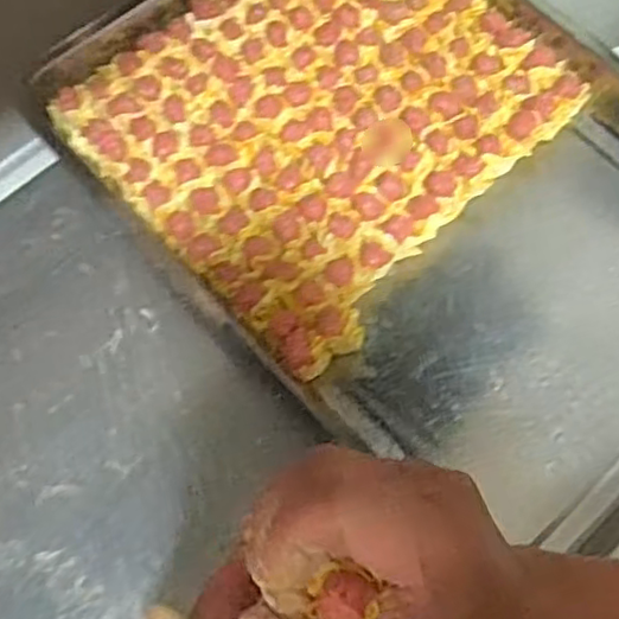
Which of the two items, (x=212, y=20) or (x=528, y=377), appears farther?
(x=212, y=20)

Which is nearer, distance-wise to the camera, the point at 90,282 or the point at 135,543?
the point at 135,543

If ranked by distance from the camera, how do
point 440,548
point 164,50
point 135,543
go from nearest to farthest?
point 440,548, point 135,543, point 164,50

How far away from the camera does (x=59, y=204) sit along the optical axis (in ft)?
2.17

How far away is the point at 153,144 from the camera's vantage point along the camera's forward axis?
64.2 cm

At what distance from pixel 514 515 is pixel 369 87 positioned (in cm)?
36.0

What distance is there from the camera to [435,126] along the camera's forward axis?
620 mm

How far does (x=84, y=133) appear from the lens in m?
0.65

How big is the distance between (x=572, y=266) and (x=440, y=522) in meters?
0.40

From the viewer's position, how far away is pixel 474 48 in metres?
0.65

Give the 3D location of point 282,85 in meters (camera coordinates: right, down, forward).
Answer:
(-0.021, -0.187, 0.655)

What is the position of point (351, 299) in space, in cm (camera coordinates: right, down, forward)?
(3.2, -0.8, 57.8)

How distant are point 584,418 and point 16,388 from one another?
0.43 metres

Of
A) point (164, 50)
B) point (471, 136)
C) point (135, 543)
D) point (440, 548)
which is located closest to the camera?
point (440, 548)

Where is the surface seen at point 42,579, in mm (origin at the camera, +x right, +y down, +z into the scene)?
(-183, 187, 552)

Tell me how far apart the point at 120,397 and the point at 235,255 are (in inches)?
5.41

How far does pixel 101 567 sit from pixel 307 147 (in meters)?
0.35

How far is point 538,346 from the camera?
1.897ft

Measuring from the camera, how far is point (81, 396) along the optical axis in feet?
1.97

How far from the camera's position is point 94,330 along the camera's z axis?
616 millimetres

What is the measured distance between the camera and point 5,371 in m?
0.61

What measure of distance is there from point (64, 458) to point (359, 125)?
1.125 feet

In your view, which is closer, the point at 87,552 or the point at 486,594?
the point at 486,594
